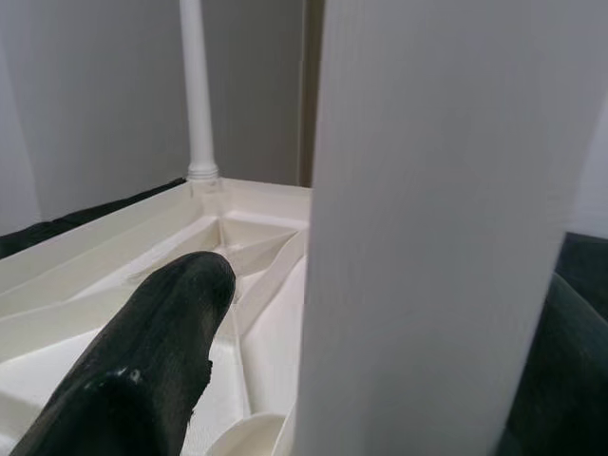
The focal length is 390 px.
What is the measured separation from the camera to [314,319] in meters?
0.07

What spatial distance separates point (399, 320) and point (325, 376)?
0.057ft

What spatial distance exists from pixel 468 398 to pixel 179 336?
0.05m

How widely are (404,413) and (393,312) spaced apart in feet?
0.06

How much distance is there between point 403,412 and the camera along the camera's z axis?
0.07 meters

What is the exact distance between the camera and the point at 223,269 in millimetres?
94

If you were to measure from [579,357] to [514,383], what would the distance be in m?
0.01

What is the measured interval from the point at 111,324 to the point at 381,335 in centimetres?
4.6

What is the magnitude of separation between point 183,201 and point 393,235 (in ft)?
1.59

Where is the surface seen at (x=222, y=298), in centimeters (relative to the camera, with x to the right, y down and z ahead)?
(-1.9, 1.8, 9.1)

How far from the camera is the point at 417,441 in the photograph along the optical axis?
67 mm

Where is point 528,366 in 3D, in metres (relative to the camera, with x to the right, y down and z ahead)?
(0.038, 0.024, 0.064)

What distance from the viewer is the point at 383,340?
0.06 metres

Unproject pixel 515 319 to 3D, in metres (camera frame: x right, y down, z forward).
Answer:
(0.034, 0.015, 0.061)

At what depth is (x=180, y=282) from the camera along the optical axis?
0.246ft

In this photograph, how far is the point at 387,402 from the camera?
0.214 ft

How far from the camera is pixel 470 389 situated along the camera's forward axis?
6.3 cm

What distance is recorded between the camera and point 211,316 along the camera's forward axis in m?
0.08
